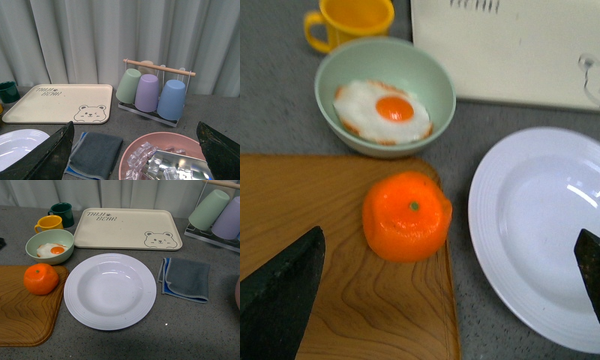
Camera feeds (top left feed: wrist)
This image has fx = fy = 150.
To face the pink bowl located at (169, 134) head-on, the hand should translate 10 cm right and 19 cm down.
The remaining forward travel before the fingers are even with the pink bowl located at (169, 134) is 17 cm.
